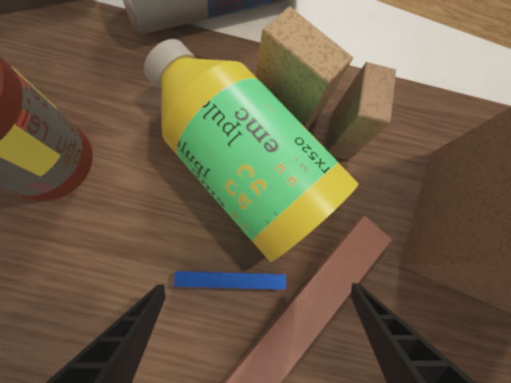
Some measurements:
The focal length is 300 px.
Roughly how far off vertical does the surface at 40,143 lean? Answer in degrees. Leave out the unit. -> 0
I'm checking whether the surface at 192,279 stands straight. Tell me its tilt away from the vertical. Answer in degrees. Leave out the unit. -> 90
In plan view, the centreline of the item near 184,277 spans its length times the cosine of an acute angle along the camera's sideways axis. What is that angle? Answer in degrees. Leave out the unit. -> 2
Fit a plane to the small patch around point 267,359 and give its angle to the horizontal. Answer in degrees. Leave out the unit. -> 0
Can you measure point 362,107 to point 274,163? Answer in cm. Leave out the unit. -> 6.1
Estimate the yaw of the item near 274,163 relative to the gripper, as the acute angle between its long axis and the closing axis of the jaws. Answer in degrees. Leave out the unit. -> 49
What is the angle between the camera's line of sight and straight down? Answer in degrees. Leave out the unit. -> 15
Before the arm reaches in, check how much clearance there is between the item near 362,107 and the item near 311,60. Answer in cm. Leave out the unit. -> 1.0
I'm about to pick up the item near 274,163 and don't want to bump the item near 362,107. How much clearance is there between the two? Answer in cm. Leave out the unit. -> 1.8
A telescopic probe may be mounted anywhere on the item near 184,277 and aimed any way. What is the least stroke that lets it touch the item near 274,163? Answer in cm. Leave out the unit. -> 0.9
